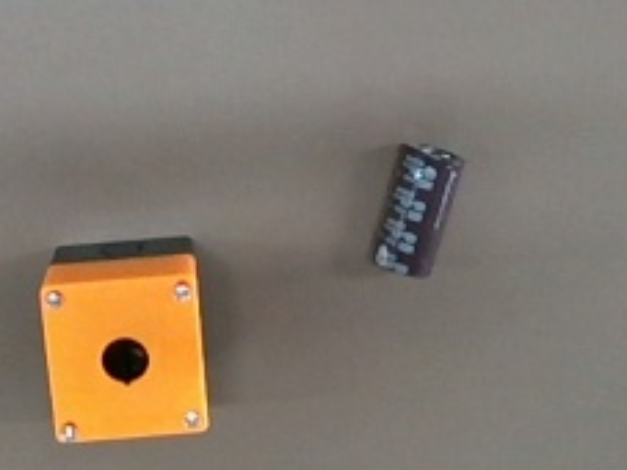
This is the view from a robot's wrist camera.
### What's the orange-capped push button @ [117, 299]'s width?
0.071 m

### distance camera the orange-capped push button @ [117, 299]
0.489 m

